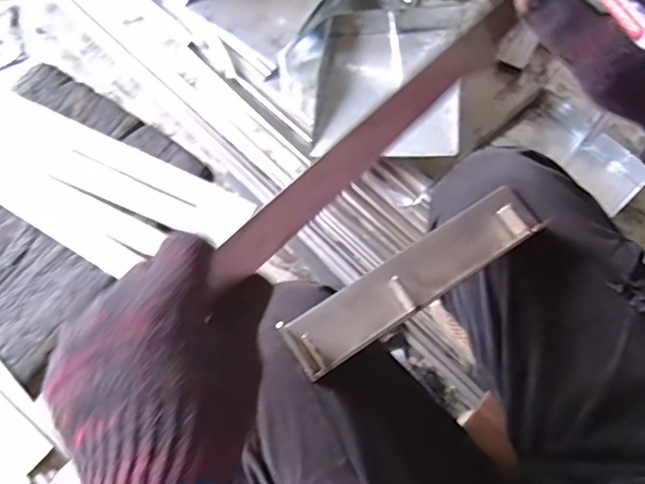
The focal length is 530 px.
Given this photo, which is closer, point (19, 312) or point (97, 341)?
point (97, 341)

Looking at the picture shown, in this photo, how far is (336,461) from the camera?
1.151 feet

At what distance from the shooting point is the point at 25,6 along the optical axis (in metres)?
1.117

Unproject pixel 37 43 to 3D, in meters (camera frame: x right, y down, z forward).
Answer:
(-0.581, -0.406, 1.078)

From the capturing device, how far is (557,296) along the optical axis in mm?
395

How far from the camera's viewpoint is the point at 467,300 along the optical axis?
17.72 inches

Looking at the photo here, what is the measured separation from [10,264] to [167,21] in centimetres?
76.6

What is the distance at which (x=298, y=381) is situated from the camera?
36.3 cm

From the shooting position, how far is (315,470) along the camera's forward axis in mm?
352

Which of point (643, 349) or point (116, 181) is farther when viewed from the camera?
point (116, 181)

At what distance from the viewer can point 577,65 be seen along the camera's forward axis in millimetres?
280

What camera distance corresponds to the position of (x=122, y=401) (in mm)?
234

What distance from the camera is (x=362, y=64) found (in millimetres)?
1059

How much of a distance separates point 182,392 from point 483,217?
262 mm

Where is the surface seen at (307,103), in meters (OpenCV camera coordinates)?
(-0.028, -0.252, 0.964)

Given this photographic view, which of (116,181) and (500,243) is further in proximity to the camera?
(116,181)

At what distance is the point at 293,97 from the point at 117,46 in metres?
0.394

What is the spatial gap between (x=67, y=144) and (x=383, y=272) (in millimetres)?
354

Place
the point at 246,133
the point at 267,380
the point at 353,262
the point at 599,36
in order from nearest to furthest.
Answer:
the point at 599,36, the point at 267,380, the point at 353,262, the point at 246,133

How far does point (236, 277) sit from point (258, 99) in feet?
2.502

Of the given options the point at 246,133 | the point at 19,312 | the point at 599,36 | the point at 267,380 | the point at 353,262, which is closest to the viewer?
the point at 599,36

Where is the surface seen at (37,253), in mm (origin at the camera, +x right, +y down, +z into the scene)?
(-264, 11, 492)

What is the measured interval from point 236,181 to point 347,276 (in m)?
0.266
